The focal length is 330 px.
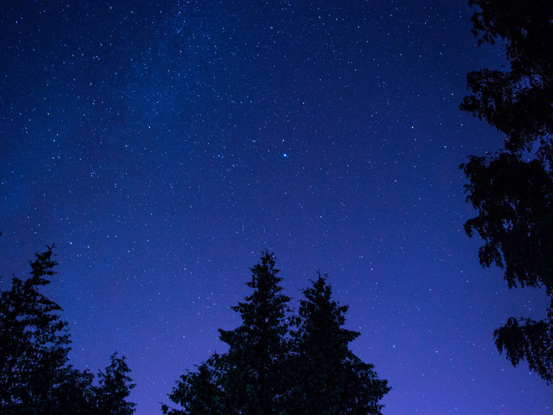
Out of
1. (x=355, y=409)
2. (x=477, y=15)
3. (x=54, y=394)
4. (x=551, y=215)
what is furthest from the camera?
(x=54, y=394)

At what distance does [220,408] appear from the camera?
15.2 meters

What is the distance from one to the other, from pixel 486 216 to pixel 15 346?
2055cm

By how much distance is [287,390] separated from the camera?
1621 cm

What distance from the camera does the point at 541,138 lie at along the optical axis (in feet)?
37.4

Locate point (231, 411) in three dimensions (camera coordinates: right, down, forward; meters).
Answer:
(-2.13, 9.60, 15.29)

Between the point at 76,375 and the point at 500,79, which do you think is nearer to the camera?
the point at 500,79

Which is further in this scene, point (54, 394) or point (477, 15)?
point (54, 394)

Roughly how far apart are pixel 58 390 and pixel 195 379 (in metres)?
13.1

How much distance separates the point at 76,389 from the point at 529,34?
33332 mm

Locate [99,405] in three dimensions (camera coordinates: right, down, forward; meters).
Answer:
(-13.89, 15.54, 25.33)

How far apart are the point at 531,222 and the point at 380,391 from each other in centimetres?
1185

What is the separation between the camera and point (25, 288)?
639 inches

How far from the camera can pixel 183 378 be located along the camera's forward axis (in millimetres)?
16781

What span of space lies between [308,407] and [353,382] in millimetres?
2663

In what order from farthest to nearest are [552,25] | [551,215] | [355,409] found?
[355,409] → [552,25] → [551,215]

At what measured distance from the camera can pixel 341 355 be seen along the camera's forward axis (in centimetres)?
1720

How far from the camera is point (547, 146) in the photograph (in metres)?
11.1

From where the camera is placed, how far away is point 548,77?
37.6ft

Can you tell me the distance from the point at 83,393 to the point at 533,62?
33348 mm

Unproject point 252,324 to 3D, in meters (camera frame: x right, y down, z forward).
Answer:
(-1.26, 6.06, 16.81)

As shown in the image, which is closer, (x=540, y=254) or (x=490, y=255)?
(x=540, y=254)

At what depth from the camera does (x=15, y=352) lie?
14.6m
